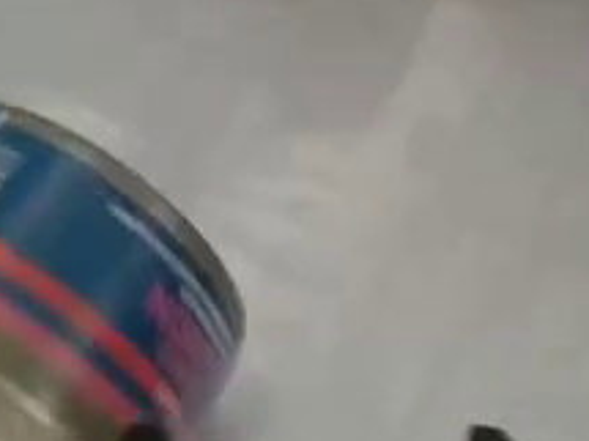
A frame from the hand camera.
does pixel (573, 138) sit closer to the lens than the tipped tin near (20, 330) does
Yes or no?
no
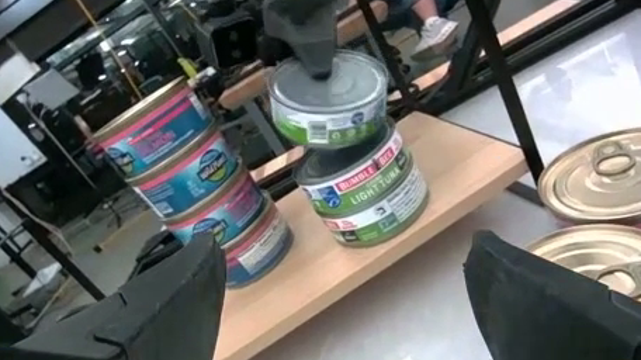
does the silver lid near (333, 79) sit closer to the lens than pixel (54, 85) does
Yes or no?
yes
